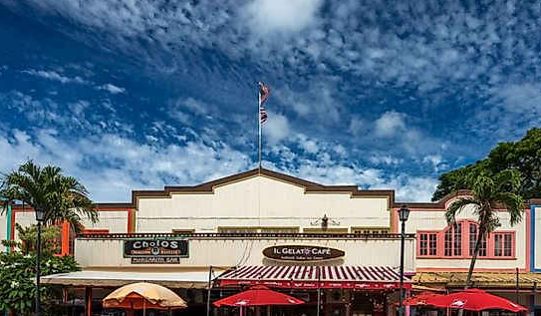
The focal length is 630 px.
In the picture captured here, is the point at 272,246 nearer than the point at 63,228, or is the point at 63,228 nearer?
the point at 272,246

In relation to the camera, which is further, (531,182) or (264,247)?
(531,182)

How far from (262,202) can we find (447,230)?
740 centimetres

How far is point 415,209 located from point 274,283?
9564mm

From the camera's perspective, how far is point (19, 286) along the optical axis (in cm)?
1780

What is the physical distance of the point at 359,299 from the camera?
73.5 ft

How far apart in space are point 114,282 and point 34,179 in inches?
147

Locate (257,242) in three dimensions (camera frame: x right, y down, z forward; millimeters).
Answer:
(-427, 2803, 20655)

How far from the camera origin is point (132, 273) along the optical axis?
778 inches

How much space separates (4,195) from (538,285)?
17846mm

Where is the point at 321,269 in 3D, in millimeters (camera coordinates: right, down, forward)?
(1553, 3413, 19010)

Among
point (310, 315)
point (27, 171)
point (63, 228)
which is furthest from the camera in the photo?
point (63, 228)

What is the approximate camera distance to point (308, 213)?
24.8 meters

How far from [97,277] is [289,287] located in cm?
561

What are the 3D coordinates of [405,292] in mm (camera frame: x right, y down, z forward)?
(3912, 3913, 17985)

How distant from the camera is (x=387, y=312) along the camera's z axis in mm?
21888

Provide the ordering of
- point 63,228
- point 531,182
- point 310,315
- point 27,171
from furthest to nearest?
point 531,182
point 63,228
point 310,315
point 27,171

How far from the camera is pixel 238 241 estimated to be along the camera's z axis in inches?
812

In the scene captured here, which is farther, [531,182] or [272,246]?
[531,182]

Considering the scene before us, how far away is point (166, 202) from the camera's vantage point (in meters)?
25.5

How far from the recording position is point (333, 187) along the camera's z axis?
24796 mm

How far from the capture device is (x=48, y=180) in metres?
18.1

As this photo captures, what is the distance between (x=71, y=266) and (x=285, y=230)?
7958 millimetres
